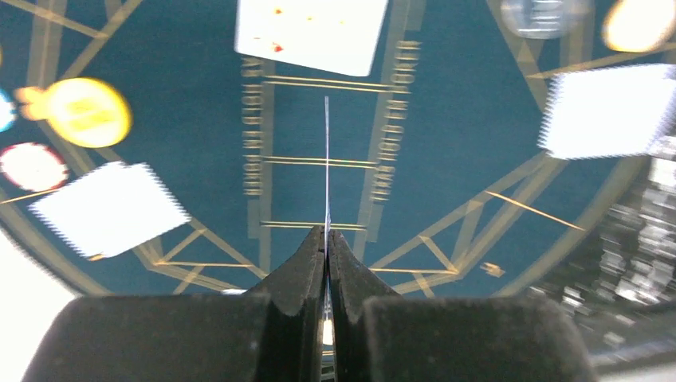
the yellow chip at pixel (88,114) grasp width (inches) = 2.3
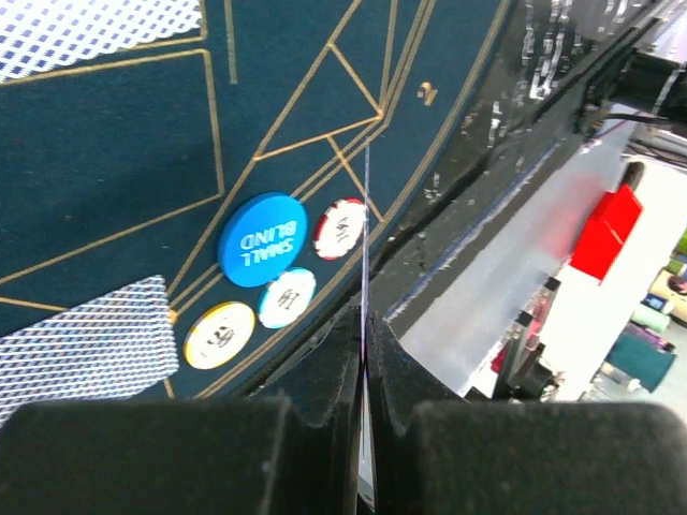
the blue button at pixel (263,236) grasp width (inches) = 1.9
